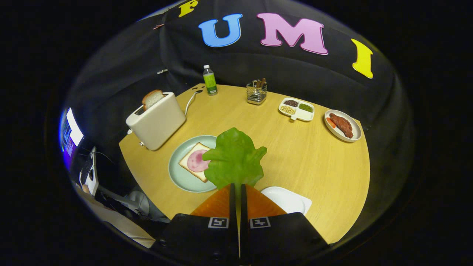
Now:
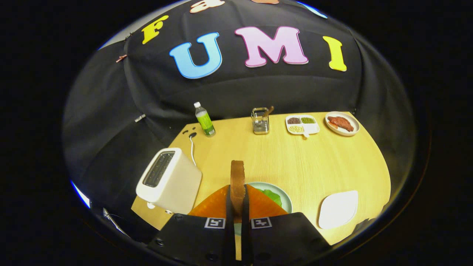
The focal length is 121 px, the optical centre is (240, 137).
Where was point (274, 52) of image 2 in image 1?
[291, 37]
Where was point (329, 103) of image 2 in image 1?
[341, 104]
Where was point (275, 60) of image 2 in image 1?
[291, 44]
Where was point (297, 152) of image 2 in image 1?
[272, 128]
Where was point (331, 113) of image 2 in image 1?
[336, 112]
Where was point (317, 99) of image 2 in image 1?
[327, 93]
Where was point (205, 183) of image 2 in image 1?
[184, 127]
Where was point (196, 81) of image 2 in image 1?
[215, 49]
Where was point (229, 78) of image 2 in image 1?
[244, 51]
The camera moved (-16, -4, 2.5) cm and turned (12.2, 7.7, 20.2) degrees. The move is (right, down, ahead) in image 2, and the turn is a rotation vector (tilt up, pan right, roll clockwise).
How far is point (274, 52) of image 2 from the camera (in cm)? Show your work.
In image 1: (291, 37)
Lens distortion: too large to triangulate
Estimated depth ~ 44.0 cm
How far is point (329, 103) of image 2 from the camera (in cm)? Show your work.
In image 1: (341, 104)
Lens distortion: too large to triangulate
Estimated depth ~ 57.9 cm
